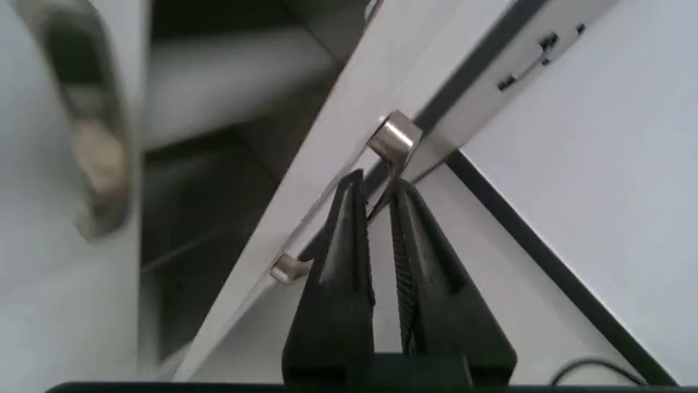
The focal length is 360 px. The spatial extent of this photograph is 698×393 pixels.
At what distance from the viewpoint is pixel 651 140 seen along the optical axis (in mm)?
817

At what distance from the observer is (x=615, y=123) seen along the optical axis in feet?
2.835

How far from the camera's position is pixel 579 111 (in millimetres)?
902

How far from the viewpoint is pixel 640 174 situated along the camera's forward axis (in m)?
0.834

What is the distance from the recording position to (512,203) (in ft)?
3.213

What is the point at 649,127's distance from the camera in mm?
814

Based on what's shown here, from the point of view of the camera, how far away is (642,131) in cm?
82.3

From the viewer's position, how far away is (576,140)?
36.48 inches

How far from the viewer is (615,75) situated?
83.2 centimetres
